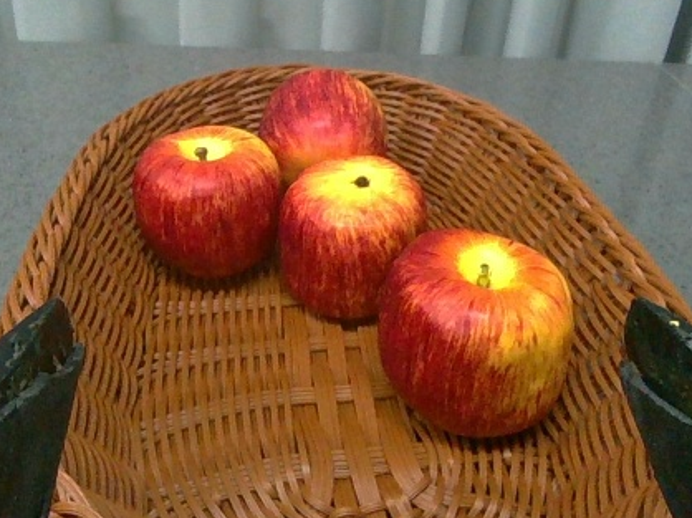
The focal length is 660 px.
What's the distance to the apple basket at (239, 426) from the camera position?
Around 25.0 cm.
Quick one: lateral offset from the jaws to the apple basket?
2.3 cm to the left.
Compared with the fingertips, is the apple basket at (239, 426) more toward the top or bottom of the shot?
Bottom.
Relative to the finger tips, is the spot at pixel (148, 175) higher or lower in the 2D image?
Higher.
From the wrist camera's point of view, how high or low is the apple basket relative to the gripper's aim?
14.0 cm down.
